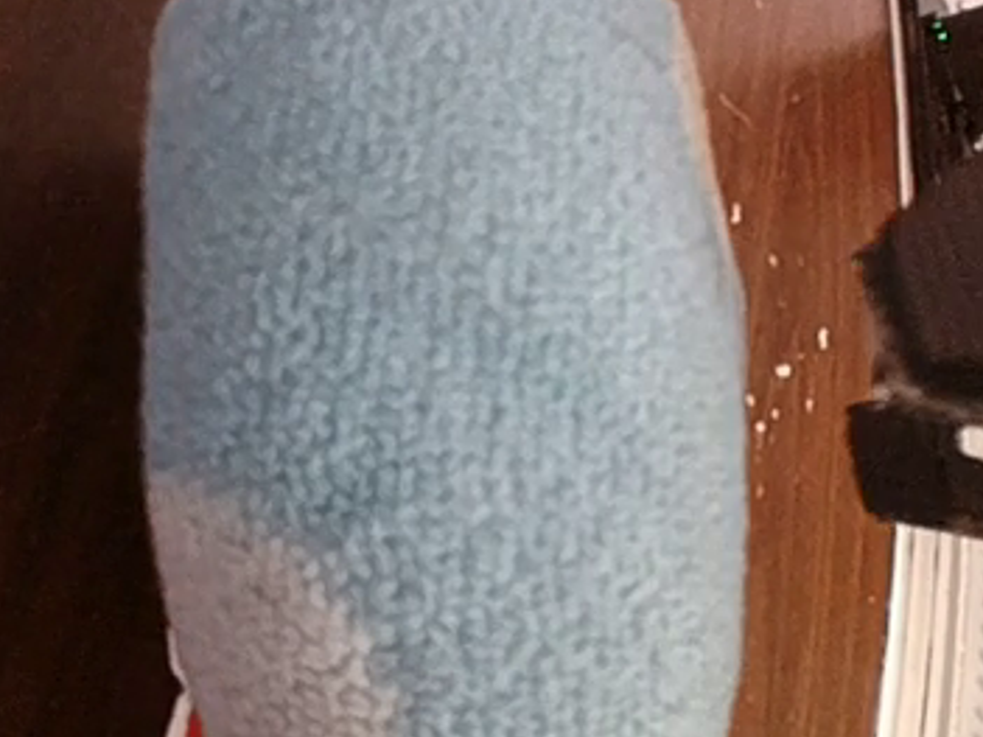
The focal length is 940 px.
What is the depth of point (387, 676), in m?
0.061
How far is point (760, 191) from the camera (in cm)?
23.9
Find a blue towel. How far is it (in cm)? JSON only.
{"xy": [443, 368], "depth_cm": 6.4}
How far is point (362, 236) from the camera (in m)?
0.064
